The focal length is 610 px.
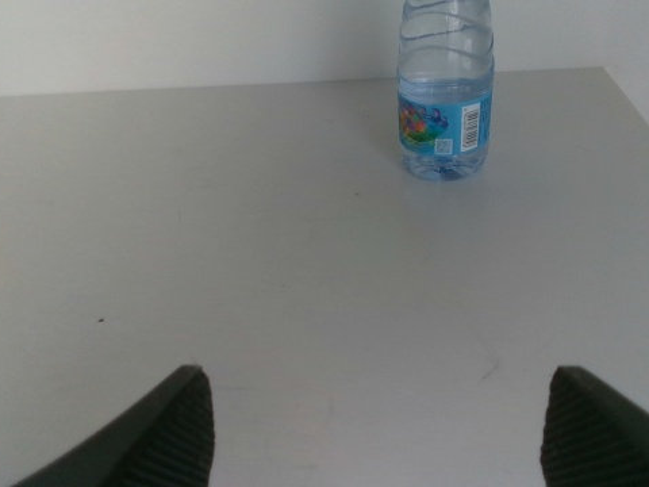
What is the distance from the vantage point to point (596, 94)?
552mm

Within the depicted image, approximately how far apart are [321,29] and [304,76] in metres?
0.05

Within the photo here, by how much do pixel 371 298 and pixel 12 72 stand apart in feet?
1.62

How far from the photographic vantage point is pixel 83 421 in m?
0.30

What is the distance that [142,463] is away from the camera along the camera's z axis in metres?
0.08

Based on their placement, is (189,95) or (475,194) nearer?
(475,194)

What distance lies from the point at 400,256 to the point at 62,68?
44.2 centimetres

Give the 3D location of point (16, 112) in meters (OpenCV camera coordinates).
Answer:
(-0.296, -0.126, 0.604)

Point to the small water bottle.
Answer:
[445, 95]

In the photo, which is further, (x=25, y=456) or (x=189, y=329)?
(x=189, y=329)

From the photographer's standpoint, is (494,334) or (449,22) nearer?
(494,334)

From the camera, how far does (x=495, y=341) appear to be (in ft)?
1.06

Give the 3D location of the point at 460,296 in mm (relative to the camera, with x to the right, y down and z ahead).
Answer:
(79, 31, 354)

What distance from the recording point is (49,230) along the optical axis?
43.9 cm

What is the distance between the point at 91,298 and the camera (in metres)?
0.38

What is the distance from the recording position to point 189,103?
596 mm

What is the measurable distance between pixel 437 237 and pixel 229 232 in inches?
5.58

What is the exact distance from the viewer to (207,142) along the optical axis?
20.87 inches
